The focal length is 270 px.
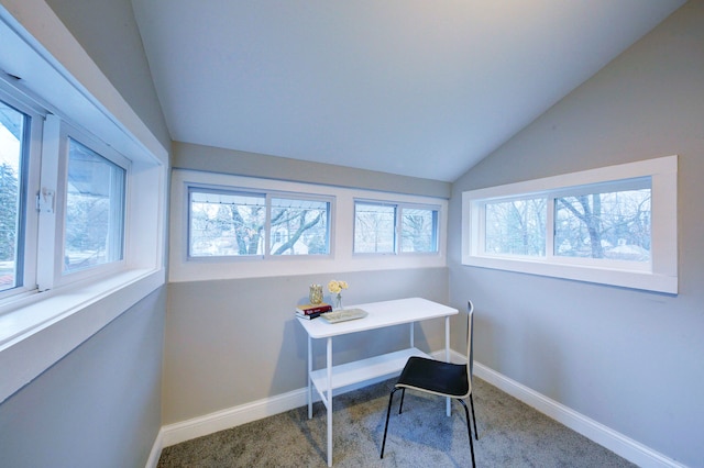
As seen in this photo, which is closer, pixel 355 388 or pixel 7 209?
pixel 7 209

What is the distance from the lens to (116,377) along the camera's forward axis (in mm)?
1021

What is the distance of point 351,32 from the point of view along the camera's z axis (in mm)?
1340

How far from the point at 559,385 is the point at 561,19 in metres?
2.39

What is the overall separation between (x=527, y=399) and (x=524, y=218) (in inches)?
59.2

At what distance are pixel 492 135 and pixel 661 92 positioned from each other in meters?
0.94

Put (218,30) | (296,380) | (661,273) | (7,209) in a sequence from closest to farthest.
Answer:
(7,209), (218,30), (661,273), (296,380)

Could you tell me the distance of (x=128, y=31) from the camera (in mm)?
1036

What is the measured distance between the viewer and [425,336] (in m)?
2.74

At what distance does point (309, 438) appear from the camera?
1766 millimetres

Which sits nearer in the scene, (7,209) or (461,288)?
(7,209)

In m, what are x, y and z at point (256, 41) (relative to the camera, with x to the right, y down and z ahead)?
(-0.46, -0.94, 1.29)

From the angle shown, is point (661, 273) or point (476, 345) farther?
point (476, 345)

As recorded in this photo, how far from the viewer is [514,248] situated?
245 cm

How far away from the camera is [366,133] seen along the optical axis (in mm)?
1995

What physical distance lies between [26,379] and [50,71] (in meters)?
0.70

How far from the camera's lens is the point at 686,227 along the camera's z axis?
145cm

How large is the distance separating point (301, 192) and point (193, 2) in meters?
1.25

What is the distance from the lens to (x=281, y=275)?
2.07 meters

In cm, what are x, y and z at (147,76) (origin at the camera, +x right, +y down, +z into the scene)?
(-98, -75, 127)

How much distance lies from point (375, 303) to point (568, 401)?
1.54 meters

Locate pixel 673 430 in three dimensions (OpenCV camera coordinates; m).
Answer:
(1.80, 1.10, 1.49)

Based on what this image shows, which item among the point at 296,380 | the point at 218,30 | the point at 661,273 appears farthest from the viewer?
the point at 296,380
